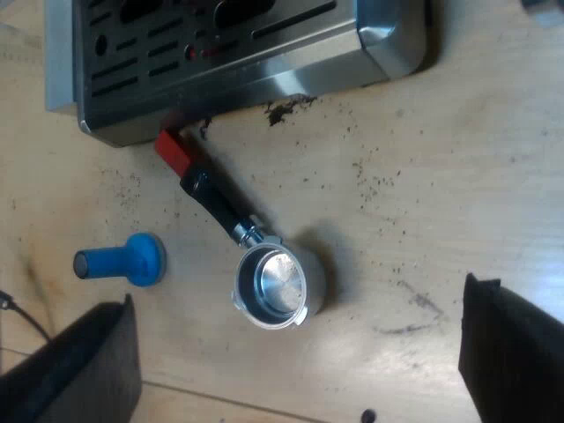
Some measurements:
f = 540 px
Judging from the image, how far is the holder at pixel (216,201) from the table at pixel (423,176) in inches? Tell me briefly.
Roughly 6.4 in.
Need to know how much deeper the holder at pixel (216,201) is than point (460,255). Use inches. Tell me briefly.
3.8 in more distance.
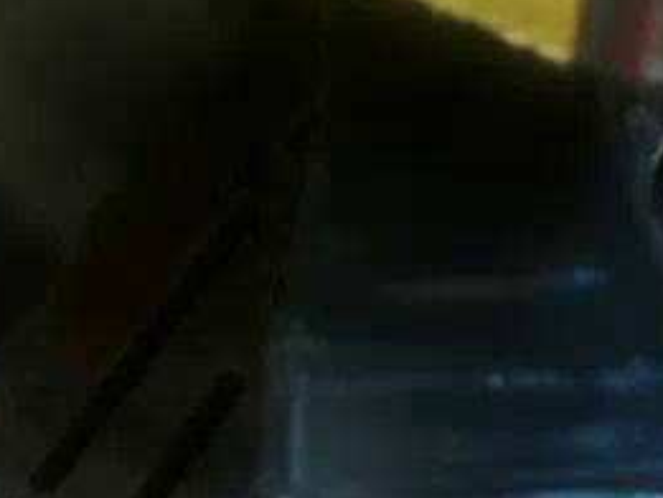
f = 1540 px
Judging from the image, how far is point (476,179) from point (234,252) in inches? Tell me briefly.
Roughly 7.1 in.
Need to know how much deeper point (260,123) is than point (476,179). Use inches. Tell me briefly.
7.7 in more distance.
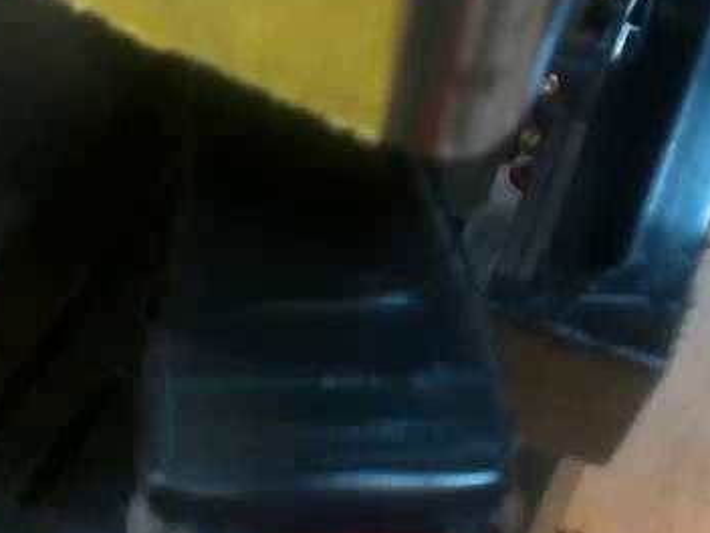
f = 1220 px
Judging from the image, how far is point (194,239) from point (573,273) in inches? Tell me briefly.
Roughly 1.8 in.
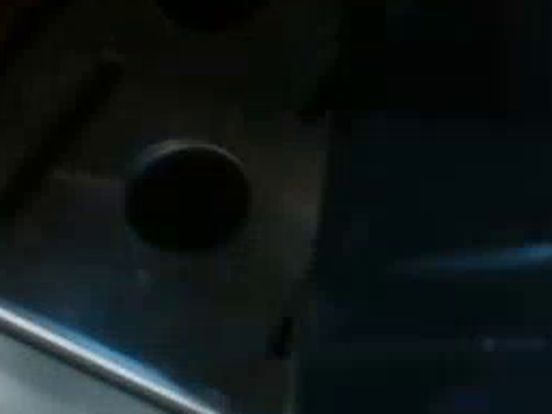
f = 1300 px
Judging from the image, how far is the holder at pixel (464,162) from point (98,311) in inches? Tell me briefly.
Roughly 4.1 in.
